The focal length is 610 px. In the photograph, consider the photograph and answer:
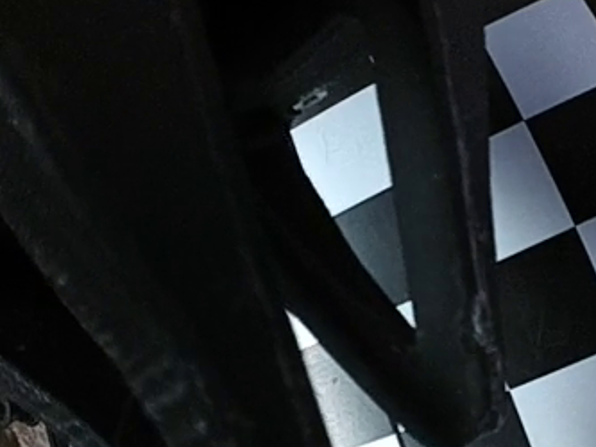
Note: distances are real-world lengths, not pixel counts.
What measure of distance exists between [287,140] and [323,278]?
0.101ft

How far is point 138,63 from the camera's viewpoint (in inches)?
1.48

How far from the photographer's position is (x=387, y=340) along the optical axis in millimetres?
86

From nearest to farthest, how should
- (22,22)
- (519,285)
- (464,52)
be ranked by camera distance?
(22,22) → (464,52) → (519,285)

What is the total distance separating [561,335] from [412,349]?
0.074 metres

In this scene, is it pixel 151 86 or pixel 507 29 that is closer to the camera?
pixel 151 86

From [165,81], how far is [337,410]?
14.0 centimetres

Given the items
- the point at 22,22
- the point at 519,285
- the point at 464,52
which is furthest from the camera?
the point at 519,285

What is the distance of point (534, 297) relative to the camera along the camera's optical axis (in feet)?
0.473

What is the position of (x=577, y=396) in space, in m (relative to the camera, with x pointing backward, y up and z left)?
(-0.134, -0.041, -0.068)

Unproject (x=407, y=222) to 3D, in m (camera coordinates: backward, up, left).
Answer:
(-0.077, 0.000, -0.014)

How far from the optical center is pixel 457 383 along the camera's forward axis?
0.078 metres

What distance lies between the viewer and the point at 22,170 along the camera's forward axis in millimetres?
36

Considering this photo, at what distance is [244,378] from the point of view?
1.71 inches

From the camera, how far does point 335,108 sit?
181mm

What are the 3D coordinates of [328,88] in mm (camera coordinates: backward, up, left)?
(-184, 41, -9)

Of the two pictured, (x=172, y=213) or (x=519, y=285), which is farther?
(x=519, y=285)

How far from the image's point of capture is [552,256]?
0.471 ft

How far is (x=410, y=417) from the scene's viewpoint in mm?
85

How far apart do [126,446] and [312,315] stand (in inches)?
1.62

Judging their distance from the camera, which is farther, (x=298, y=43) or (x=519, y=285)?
(x=519, y=285)

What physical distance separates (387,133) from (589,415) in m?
0.099

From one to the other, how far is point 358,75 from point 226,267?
14.7 cm
